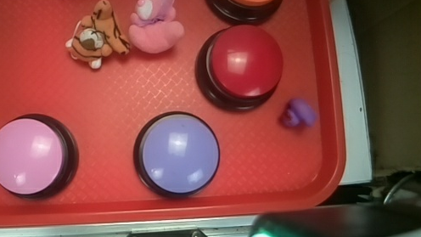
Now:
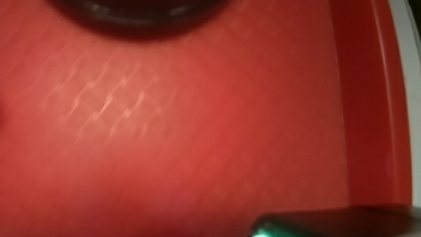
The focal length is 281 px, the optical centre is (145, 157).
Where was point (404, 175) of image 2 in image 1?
[333, 75]
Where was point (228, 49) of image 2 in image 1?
[272, 33]
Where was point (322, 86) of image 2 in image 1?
[306, 48]
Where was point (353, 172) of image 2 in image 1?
[317, 78]
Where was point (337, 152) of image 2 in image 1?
[311, 72]
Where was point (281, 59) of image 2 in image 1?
[291, 37]
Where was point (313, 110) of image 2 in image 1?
[302, 56]
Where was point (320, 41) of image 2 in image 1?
[306, 32]
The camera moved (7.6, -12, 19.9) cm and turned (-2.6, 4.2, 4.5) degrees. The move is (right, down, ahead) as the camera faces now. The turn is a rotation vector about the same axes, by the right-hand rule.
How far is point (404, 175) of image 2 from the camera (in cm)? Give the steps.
Match in image 1: (333, 75)
Lens distortion: too large to triangulate
Depth by eye ≈ 9.3 cm
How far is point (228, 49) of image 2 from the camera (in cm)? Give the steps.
Match in image 1: (272, 33)
Lens distortion: too large to triangulate
Depth by eye ≈ 10.5 cm
